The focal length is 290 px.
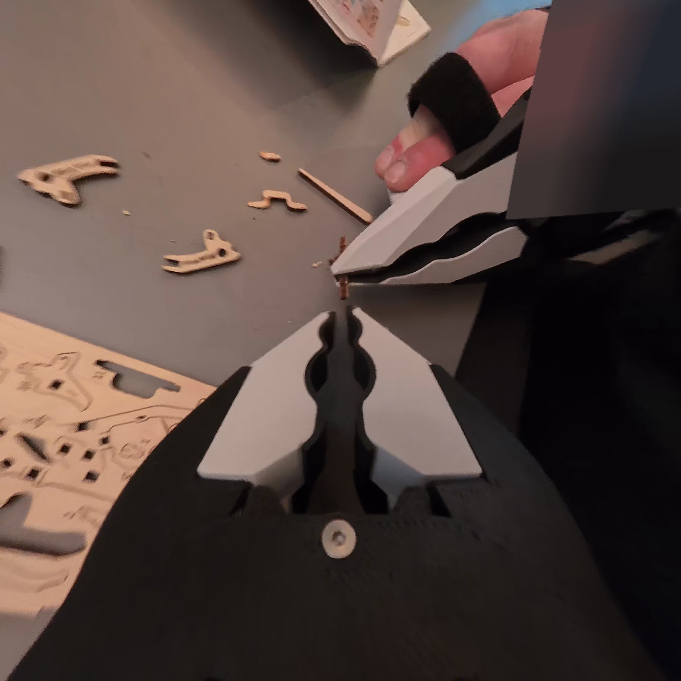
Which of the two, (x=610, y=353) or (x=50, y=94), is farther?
(x=610, y=353)

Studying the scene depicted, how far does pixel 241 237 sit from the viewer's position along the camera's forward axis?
6.22 inches

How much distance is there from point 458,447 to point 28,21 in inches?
10.12

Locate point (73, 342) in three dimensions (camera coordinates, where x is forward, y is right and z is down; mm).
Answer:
(118, -110, 1)

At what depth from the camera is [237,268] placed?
0.506 ft

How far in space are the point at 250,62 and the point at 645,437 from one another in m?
0.33

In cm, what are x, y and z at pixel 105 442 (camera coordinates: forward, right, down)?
(11.6, -9.6, 4.1)

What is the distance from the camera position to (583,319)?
0.22 metres

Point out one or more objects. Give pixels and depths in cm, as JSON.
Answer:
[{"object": "punched wooden sheet", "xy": [55, 423], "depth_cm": 11.1}, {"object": "booklet", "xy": [372, 29], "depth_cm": 20.4}, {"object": "pin", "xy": [344, 289], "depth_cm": 14.4}, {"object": "thin stick", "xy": [338, 198], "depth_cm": 18.4}, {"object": "grey table", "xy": [184, 92], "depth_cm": 15.9}]

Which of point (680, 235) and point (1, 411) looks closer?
point (1, 411)

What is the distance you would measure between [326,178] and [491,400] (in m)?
0.20

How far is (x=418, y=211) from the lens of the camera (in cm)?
12.0

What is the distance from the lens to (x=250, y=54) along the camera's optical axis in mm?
181

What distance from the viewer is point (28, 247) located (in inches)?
4.72

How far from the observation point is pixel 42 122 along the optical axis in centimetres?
13.0

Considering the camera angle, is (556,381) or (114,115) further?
(556,381)

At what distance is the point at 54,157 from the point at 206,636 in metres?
0.19

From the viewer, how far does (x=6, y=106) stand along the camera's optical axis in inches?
4.94
